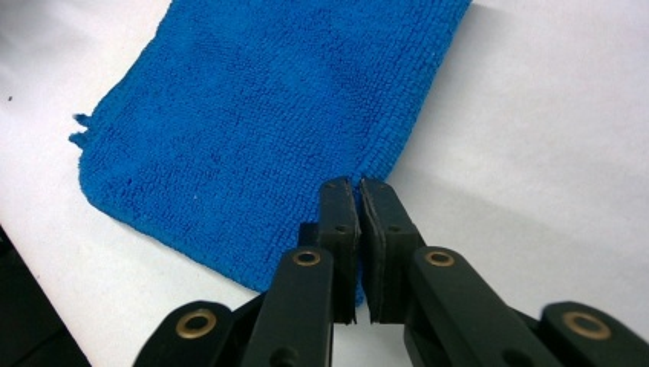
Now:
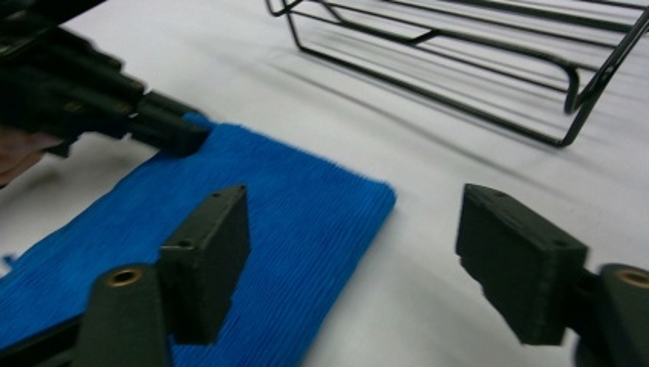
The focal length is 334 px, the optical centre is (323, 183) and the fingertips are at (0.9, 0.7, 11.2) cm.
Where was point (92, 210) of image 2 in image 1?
[144, 59]
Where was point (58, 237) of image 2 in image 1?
[120, 92]
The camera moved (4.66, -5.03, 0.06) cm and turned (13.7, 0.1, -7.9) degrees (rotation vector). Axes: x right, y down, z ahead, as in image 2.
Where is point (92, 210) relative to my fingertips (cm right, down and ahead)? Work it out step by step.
In image 1: (144, 59)
Lens distortion: small
Without the rotation = (144, 59) rotated by (-13.7, -0.1, 7.9) degrees = (167, 122)
Parallax in y = 122 − 210 = -88 px
Pixels from centre = 122 − 183 = -61 px
Depth = (focal length × move down − pixels from centre × move ahead) / parallax = (334 × (-5.03) − (-61) × 0.06) / (-88) = (-1680.02 − (-3.66)) / (-88) = -1676.36 / (-88) = 19.0 cm
Right of the camera ≈ -13.3 cm
Down from the camera ≈ 1.6 cm
From the fingertips = (right, down, depth) − fingertips = (-13.3, 1.6, 19.0) − (0.9, 0.7, 11.2) = (-14.2, 0.9, 7.8) cm
Between the fingers? no
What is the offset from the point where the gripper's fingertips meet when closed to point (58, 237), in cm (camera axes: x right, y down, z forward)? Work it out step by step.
In image 1: (120, 92)
Lens distortion: small
Without the rotation = (120, 92) rotated by (-13.7, -0.1, 7.9) degrees = (137, 148)
Parallax in y = 148 − 237 = -89 px
Pixels from centre = 148 − 183 = -35 px
Depth = (focal length × move down − pixels from centre × move ahead) / parallax = (334 × (-5.03) − (-35) × 0.06) / (-89) = (-1680.02 − (-2.1)) / (-89) = -1677.92 / (-89) = 18.9 cm
Right of the camera ≈ -15.2 cm
Down from the camera ≈ 3.1 cm
From the fingertips = (right, down, depth) − fingertips = (-15.2, 3.1, 18.9) − (0.9, 0.7, 11.2) = (-16.1, 2.4, 7.7) cm
Between the fingers? no
